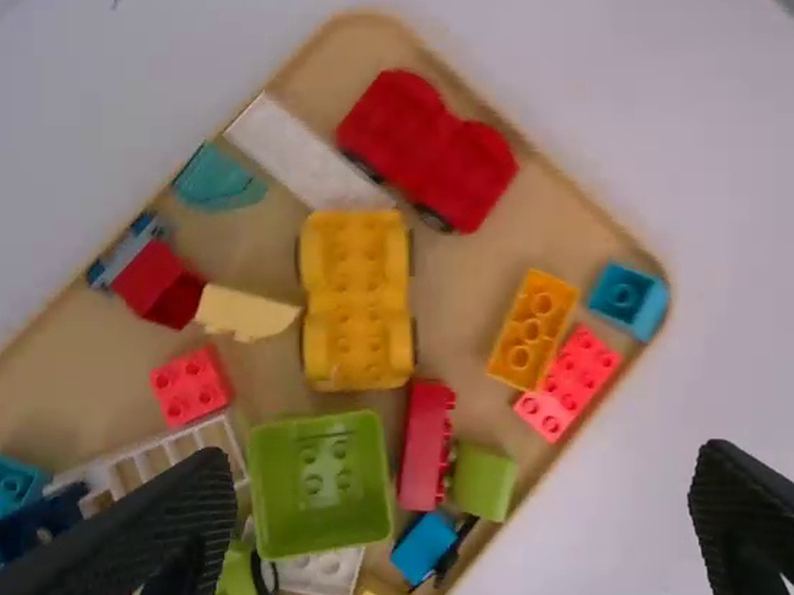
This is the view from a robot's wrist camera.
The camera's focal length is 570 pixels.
1. If a vertical line is drawn on the image halfway between the small yellow plastic block at (x=544, y=301) and the teal block at (x=213, y=184), is the small yellow plastic block at (x=544, y=301) to its right or left?
Right
2. If the teal block at (x=213, y=184) and the small yellow plastic block at (x=544, y=301) swapped places, on which side of the teal block at (x=213, y=184) would the small yellow plastic block at (x=544, y=301) then be in the image, left or right?
Left
3. If a printer prints this photo starting from its bottom edge, which of the teal block at (x=213, y=184) or the small yellow plastic block at (x=544, y=301) gets printed first?
The small yellow plastic block
4. Would the blue block at (x=631, y=297) have to move rightward in the picture to reach its centre?
No
5. If the gripper visits the blue block at (x=631, y=297) and then comes home, is the outward part of the trip rightward as seen from the wrist camera?
Yes
